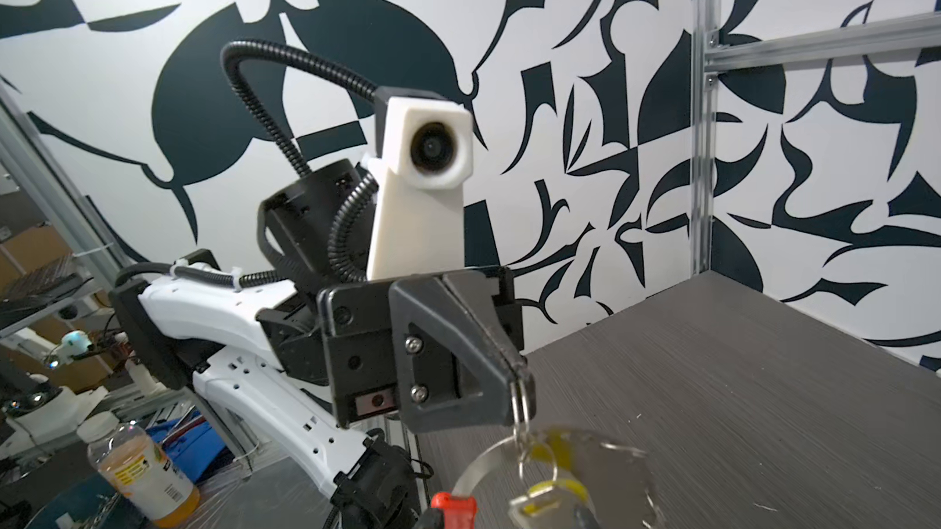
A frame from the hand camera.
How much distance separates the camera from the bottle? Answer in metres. approximately 0.572 m
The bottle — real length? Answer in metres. approximately 0.202 m
